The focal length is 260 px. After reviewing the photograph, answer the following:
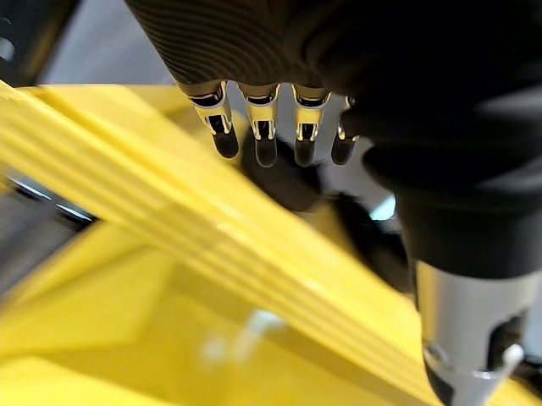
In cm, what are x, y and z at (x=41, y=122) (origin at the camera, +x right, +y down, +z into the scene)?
(-10.8, -4.4, 12.2)

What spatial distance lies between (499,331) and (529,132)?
0.048 meters

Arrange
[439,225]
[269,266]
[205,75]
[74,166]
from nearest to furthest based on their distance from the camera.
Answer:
[439,225] < [205,75] < [74,166] < [269,266]

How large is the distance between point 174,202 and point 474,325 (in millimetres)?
137

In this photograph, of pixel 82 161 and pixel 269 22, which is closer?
pixel 269 22

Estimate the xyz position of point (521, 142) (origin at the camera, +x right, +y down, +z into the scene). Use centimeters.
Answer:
(4.3, -1.3, 4.6)

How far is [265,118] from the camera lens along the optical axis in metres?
0.164

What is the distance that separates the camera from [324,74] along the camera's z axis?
0.216 ft

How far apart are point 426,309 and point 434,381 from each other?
0.027 meters

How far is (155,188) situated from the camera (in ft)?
0.466

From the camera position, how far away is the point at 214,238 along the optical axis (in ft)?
0.517

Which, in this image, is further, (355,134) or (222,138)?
(222,138)

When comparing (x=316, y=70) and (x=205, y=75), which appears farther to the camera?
(x=205, y=75)

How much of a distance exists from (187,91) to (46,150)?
74 mm

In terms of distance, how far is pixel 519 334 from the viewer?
0.065 m

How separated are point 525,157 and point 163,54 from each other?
10.0cm

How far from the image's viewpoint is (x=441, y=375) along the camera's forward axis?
78mm

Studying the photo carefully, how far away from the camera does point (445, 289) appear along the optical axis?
0.066 metres

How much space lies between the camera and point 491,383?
72 millimetres

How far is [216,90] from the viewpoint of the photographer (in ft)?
0.402

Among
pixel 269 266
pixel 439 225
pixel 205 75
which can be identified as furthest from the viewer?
pixel 269 266

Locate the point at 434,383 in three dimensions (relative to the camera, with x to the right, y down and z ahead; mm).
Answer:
(48, 51, 82)
